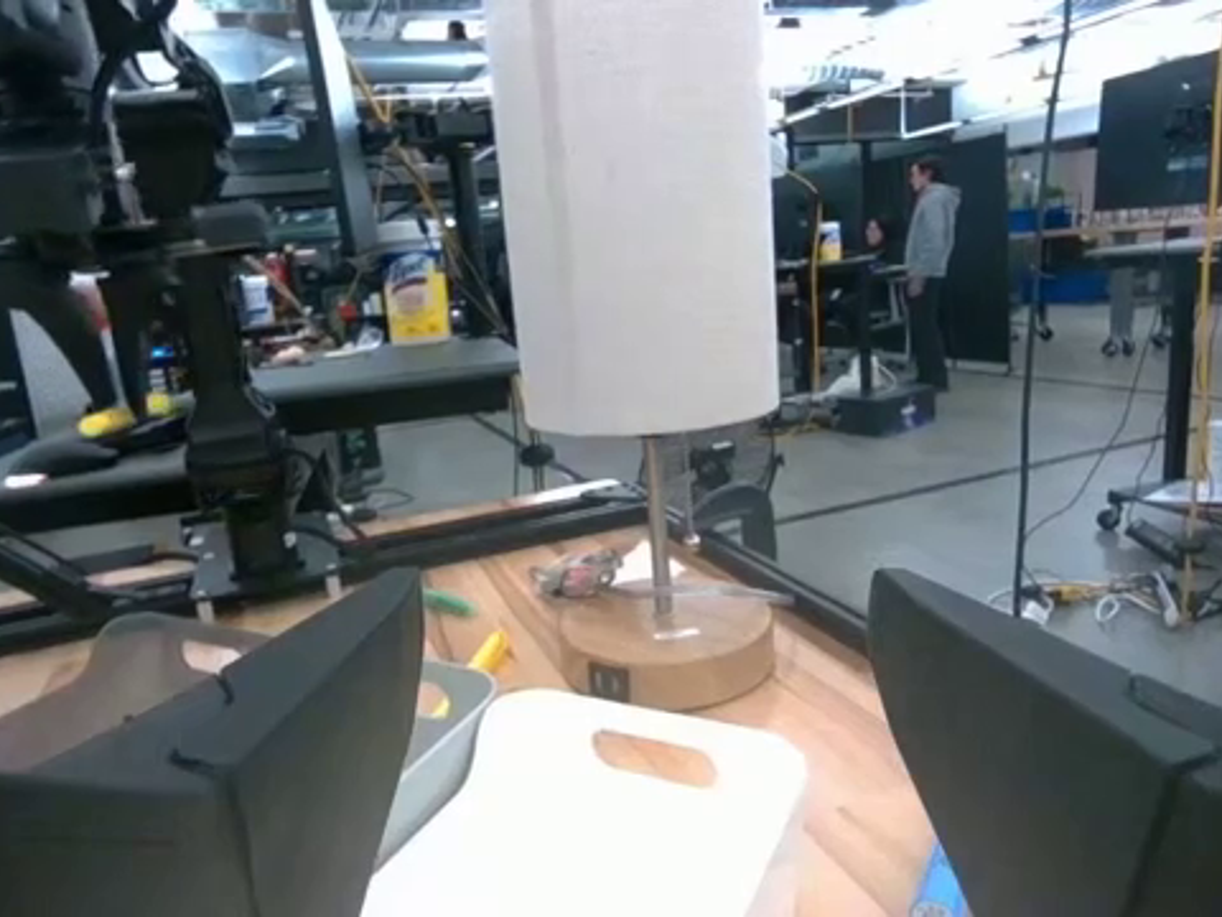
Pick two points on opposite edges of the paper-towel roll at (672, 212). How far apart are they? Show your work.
Physical span ≈ 13.7 cm
Endpoints: (507, 221), (769, 207)
Span in the image = √((769 - 507)² + (221 - 207)²) = 262 px
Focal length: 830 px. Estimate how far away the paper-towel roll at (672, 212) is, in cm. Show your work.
Distance from the camera = focal length × physical span / span in the image = 830 × 13.7 / 262 = 43.4 cm
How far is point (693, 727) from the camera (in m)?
0.335
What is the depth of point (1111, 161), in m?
2.789
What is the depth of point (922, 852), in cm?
36.4
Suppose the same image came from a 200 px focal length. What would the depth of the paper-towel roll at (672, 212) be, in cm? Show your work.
Distance from the camera = focal length × physical span / span in the image = 200 × 13.7 / 262 = 10.5 cm
